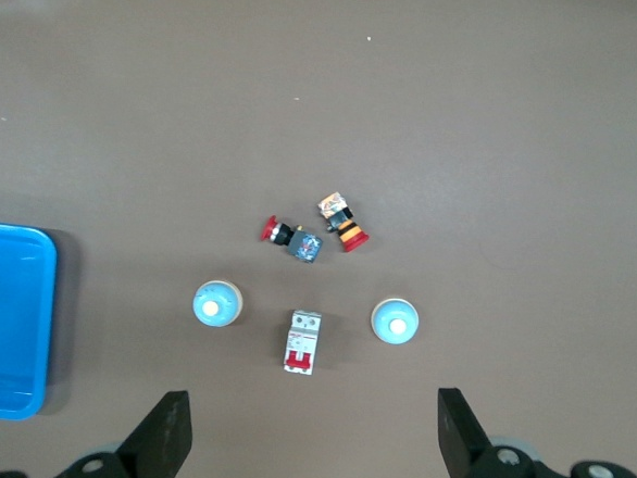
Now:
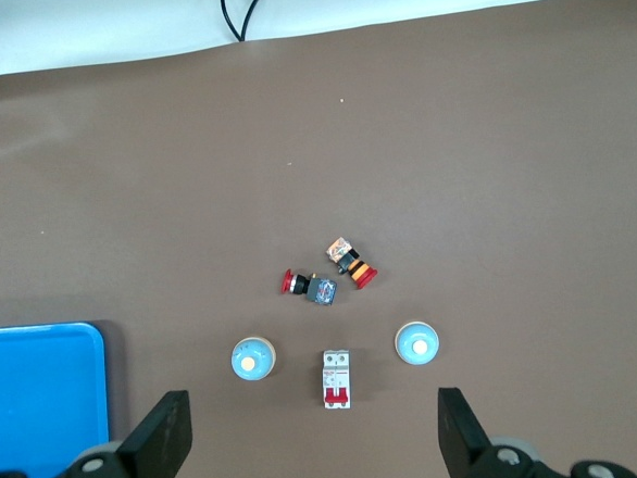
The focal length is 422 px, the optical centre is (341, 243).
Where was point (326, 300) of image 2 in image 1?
[308, 257]
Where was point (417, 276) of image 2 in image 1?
[411, 251]
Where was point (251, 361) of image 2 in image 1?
[215, 306]
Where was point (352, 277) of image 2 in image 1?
[341, 238]
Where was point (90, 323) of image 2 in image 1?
[45, 231]
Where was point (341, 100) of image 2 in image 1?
[368, 38]
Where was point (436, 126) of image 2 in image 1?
[467, 90]
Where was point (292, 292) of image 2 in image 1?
[273, 241]
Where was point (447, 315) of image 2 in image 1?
[433, 298]
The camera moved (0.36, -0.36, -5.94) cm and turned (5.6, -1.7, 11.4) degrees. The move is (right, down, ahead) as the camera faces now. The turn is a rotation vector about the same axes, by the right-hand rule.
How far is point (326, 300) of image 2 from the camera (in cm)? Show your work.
Match in image 1: (308, 257)
Lens distortion: small
With the camera's turn undone = (308, 257) rotated by (-5.6, 1.7, -11.4) degrees = (328, 303)
Disparity in y = 303 − 300 = 3 px, too small to triangulate
Estimated depth ≈ 61.2 cm
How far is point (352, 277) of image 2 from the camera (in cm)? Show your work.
Match in image 1: (341, 238)
Lens distortion: small
With the camera's turn undone = (341, 238) rotated by (-5.6, 1.7, -11.4) degrees = (357, 278)
Disparity in x = 357 − 352 = 5 px, too small to triangulate
Estimated depth ≈ 61.7 cm
